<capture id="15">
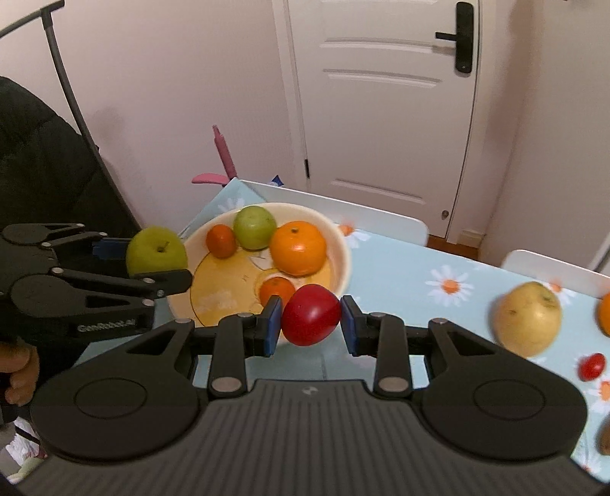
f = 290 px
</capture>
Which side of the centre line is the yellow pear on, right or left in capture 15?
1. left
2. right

2. right

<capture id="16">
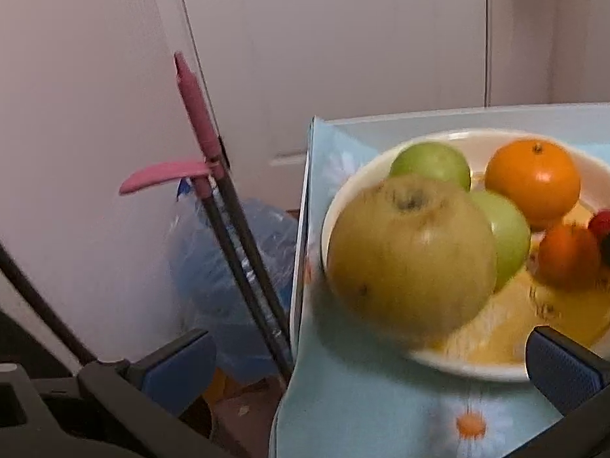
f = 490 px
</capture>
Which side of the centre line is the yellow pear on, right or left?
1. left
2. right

2. right

